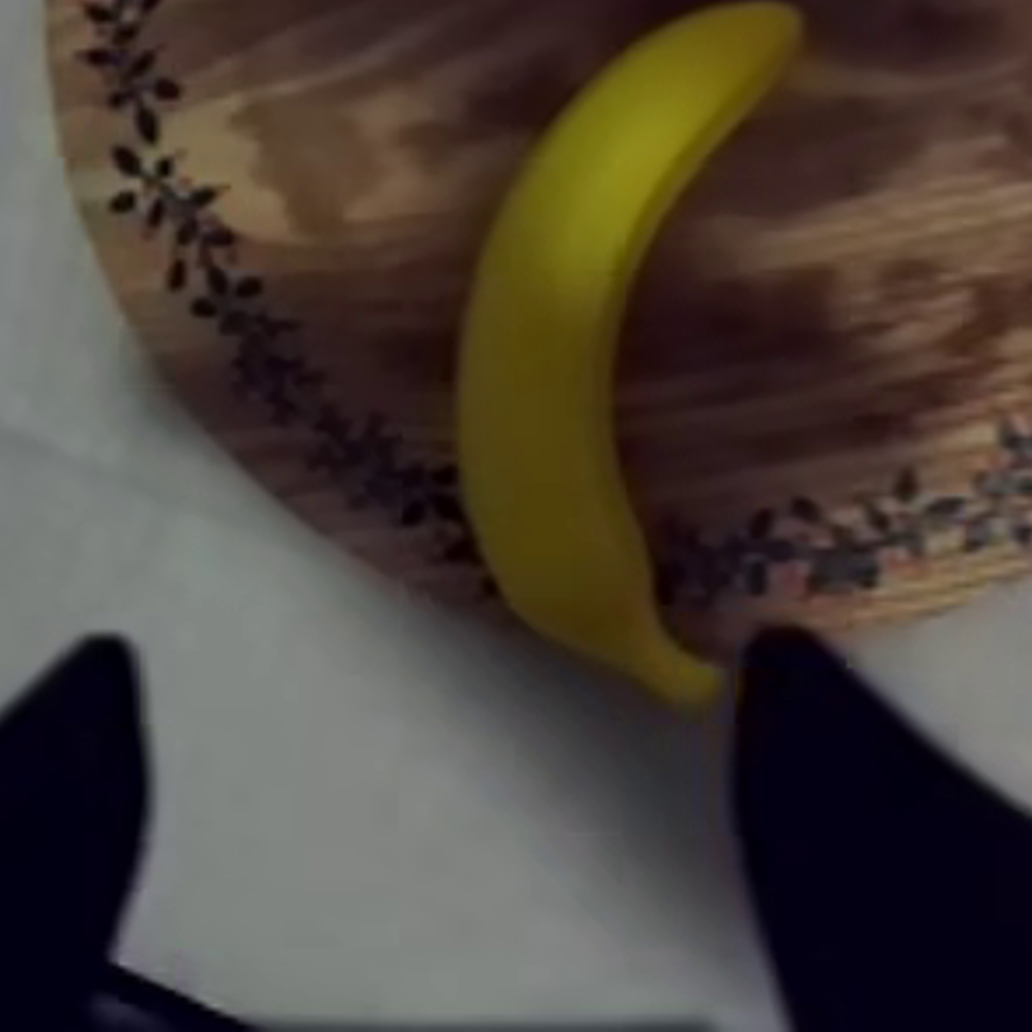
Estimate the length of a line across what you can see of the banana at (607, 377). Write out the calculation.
Physical size: about 12.6 cm
Endpoints: (575, 650), (649, 35)
Size in the image = sqrt((649 - 575)^2 + (650 - 35)^2) = 619 px
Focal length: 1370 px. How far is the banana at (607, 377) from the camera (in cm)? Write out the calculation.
Depth = focal length * physical size / size in the image = 1370 * 12.6 / 619 = 27.9 cm
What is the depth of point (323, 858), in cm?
32.9
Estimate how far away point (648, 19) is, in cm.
29.0
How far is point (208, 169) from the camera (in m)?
0.308
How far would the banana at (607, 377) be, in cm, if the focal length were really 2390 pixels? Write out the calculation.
Depth = focal length * physical size / size in the image = 2390 * 12.6 / 619 = 48.6 cm
